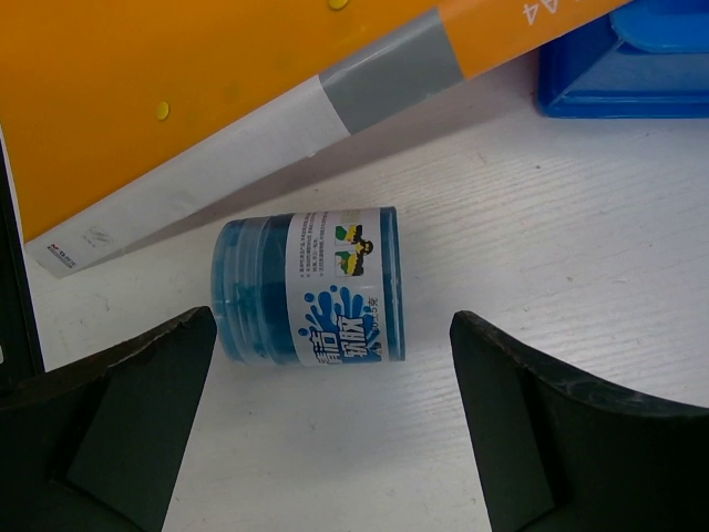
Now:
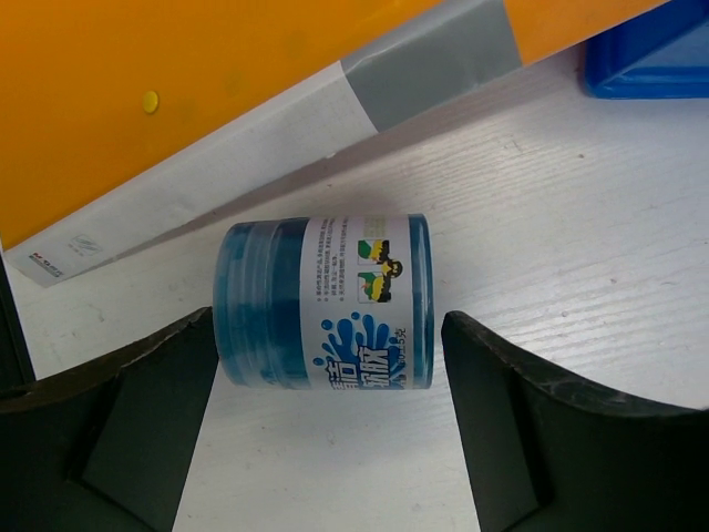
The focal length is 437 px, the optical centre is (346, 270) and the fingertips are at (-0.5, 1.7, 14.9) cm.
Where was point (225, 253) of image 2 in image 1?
[221, 241]
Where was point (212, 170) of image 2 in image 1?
[211, 167]
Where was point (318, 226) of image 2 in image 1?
[302, 217]
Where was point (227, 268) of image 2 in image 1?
[223, 254]
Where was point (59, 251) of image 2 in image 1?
[74, 242]
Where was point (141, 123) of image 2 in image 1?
[153, 129]
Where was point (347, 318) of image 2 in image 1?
[326, 291]
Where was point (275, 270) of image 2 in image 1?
[264, 255]
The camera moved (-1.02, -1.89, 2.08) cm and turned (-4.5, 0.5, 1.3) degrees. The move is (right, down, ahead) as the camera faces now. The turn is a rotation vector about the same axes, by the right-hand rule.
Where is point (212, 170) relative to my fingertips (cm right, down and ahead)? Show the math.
Same point in image 1: (211, 167)
Lens distortion: small
Corrected for the turn = (211, 167) rotated by (4.5, -0.5, -1.3) degrees = (201, 133)
Disparity in y = 133 - 170 = -37 px
Pixels from centre = 133 - 270 = -137 px
Depth = (focal length * move down - pixels from centre * move ahead) / disparity = (437 * (-1.89) - (-137) * 2.08) / (-37) = (-825.93 - (-284.96)) / (-37) = -540.97 / (-37) = 14.6 cm
Right of the camera = (x - centre x) * depth / focal length = (212 - 346) * 14.6 / 437 = -4.5 cm
Down from the camera = (y - centre y) * depth / focal length = (170 - 270) * 14.6 / 437 = -3.3 cm
From the fingertips = (right, down, depth) - fingertips = (-4.5, -3.3, 14.6) - (-0.5, 1.7, 14.9) = (-4.0, -5.0, -0.3) cm
Between the fingers? no
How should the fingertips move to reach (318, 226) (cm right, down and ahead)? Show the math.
Same point in image 1: (302, 217)
Lens distortion: small
Corrected for the turn = (302, 217) rotated by (4.5, -0.5, -1.3) degrees = (296, 183)
Disparity in y = 183 - 226 = -43 px
Pixels from centre = 183 - 270 = -87 px
Depth = (focal length * move down - pixels from centre * move ahead) / disparity = (437 * (-1.89) - (-87) * 2.08) / (-43) = (-825.93 - (-180.96)) / (-43) = -644.97 / (-43) = 15.0 cm
Right of the camera = (x - centre x) * depth / focal length = (318 - 346) * 15.0 / 437 = -1.0 cm
Down from the camera = (y - centre y) * depth / focal length = (226 - 270) * 15.0 / 437 = -1.5 cm
From the fingertips = (right, down, depth) - fingertips = (-1.0, -1.5, 15.0) - (-0.5, 1.7, 14.9) = (-0.5, -3.2, 0.1) cm
Between the fingers? no
